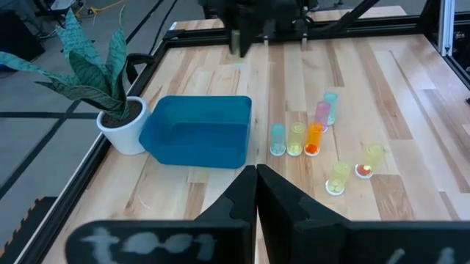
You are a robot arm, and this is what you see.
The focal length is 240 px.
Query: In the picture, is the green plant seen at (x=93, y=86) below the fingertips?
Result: no
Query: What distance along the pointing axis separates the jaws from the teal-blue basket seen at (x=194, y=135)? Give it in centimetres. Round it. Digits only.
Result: 35
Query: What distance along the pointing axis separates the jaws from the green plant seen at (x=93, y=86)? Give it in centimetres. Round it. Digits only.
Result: 25
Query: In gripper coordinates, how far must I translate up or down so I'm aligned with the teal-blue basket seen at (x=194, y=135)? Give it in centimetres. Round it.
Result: down by 11
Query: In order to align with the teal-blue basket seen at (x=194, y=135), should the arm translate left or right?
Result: left
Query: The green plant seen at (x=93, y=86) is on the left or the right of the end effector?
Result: left
